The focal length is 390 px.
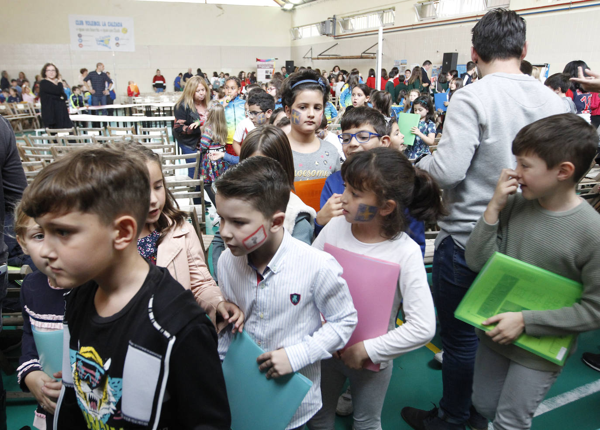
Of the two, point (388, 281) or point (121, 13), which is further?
point (121, 13)

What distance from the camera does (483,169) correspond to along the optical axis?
1575 mm

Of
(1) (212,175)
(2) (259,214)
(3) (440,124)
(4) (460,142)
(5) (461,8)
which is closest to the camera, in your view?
(2) (259,214)

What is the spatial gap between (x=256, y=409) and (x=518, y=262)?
3.09 feet

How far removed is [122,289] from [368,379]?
2.97 ft

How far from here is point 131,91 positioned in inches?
640

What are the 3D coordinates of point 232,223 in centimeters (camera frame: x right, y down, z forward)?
(-19, 2, 112)

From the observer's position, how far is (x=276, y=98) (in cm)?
643

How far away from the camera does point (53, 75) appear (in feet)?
26.9

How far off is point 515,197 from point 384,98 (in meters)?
3.46

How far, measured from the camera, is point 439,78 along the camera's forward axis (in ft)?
30.3

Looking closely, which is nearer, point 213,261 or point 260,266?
point 260,266

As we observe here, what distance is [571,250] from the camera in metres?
1.24

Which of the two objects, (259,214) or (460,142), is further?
(460,142)

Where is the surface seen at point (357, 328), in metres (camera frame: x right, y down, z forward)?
(0.20, 0.39, 1.36)

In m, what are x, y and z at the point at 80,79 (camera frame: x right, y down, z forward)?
(-9.10, -5.63, 16.33)

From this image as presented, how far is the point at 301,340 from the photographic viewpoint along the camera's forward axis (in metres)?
1.23

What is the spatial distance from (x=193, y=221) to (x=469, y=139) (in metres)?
1.98

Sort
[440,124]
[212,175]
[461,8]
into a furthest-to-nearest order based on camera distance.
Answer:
[461,8] → [440,124] → [212,175]

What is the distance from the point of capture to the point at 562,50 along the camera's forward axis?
8797 millimetres

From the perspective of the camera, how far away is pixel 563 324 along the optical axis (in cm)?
124

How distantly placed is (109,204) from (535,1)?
11.3 meters

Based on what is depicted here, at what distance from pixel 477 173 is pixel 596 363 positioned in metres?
1.73
